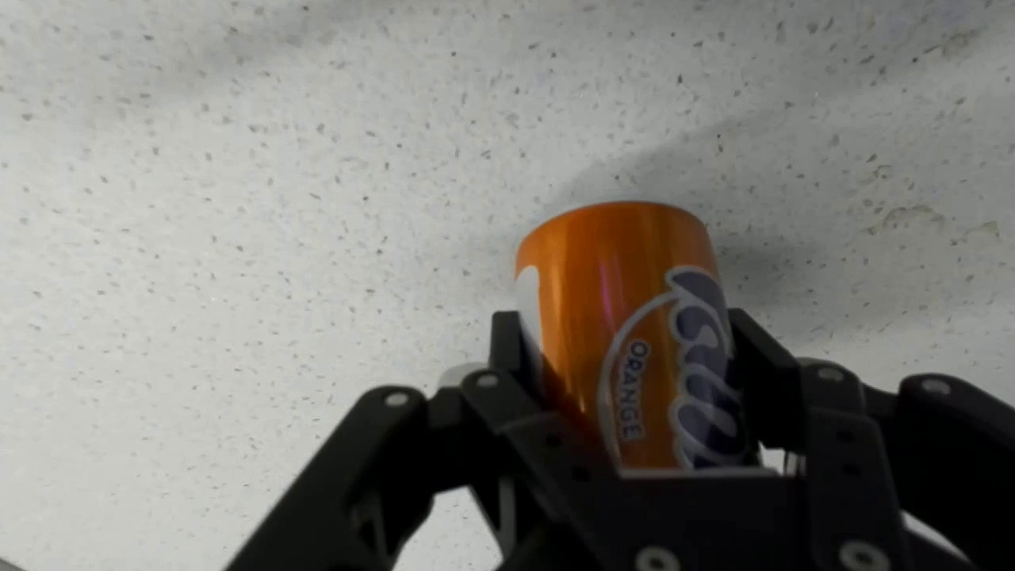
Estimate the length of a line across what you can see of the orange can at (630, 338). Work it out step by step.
True size ≈ 4.9 cm
Edge pixels: (531, 350), (730, 327)
Apparent size = √((730 - 531)² + (350 - 327)²) = 200 px
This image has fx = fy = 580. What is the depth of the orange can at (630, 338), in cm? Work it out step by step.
Depth = focal length × true size / apparent size = 580 × 4.9 / 200 = 14.2 cm
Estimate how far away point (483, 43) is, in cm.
17.0
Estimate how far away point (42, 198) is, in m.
0.201
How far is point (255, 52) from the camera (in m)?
0.171
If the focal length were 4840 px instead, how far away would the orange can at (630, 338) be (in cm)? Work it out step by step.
Depth = focal length × true size / apparent size = 4840 × 4.9 / 200 = 118.6 cm
